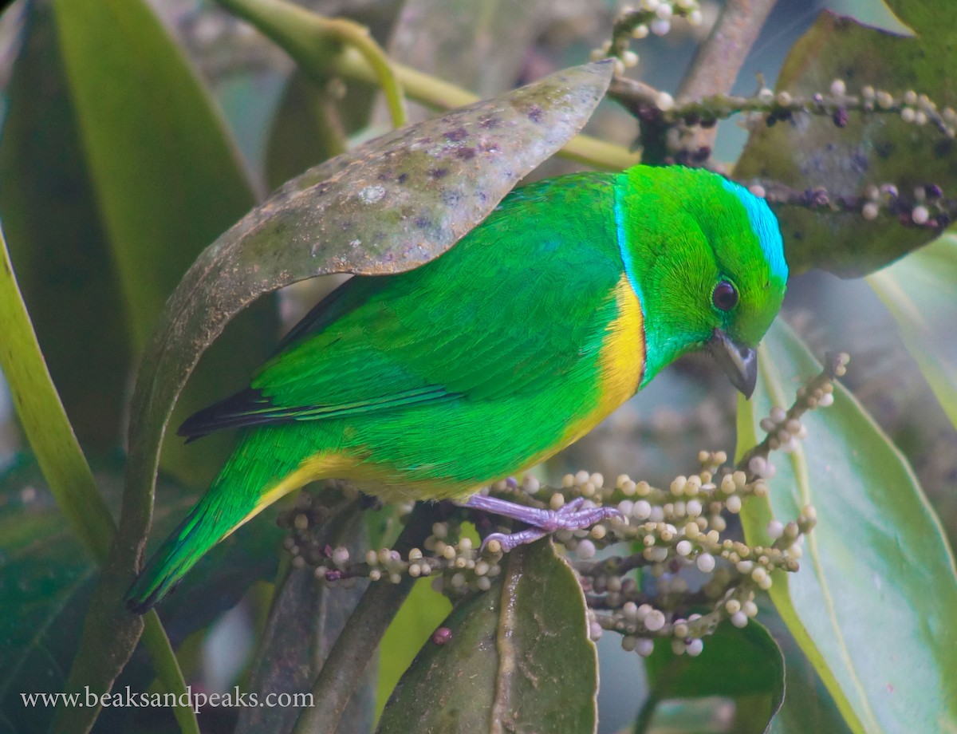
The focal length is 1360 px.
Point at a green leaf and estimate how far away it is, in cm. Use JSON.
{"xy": [352, 231], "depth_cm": 21.3}
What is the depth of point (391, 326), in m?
0.253
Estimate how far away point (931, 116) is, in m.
0.266
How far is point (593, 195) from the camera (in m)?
0.273
